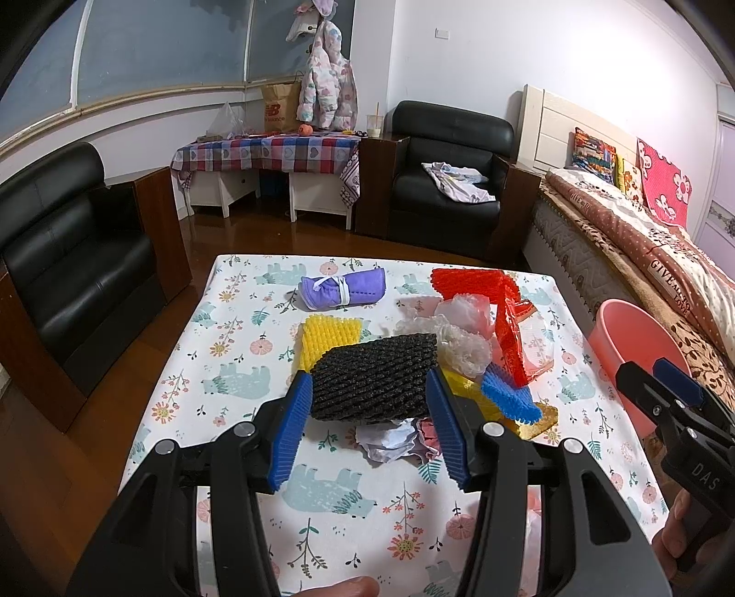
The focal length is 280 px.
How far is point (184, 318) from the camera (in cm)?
94.7
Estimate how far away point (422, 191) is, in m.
1.27
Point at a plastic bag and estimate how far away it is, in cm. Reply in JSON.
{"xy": [463, 351], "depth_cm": 21.5}
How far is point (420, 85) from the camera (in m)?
1.49
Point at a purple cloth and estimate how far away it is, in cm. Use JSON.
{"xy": [366, 287], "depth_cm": 32.0}
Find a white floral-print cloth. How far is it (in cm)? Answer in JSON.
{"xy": [404, 529], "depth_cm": 14.6}
